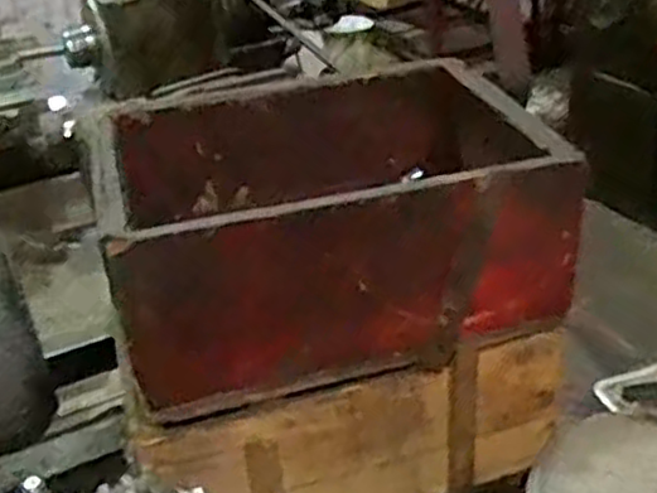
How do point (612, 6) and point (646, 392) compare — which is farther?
point (612, 6)

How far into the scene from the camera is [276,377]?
2.099 ft

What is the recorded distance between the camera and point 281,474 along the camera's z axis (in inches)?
27.03

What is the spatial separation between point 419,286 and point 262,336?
123 mm

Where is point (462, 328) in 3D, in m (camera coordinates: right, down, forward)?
(0.105, 0.065, 0.674)

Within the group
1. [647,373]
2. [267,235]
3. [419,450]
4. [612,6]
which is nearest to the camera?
[267,235]

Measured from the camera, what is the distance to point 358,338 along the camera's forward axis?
646 mm

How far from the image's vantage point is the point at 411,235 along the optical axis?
0.614 m

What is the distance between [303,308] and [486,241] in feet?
0.476

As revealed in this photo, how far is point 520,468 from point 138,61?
0.972 meters

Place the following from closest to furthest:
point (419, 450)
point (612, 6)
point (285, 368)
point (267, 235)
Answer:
point (267, 235) → point (285, 368) → point (419, 450) → point (612, 6)

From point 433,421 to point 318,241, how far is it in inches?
8.40

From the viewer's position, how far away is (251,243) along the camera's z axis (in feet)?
1.901

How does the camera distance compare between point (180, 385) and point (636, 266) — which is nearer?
point (180, 385)

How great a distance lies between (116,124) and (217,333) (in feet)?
0.775

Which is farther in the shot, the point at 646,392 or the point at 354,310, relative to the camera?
the point at 646,392

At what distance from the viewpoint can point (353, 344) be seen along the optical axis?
646 mm

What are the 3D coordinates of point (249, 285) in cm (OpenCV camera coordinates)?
(-5.5, 2.7, 59.5)

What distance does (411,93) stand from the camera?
0.820 m

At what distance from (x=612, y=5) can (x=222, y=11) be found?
144.9 cm

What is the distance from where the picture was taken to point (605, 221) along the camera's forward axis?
2661 mm

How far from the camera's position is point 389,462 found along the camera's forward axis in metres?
0.726

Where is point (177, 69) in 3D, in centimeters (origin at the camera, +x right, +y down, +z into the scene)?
(-25.6, -29.9, 144.2)
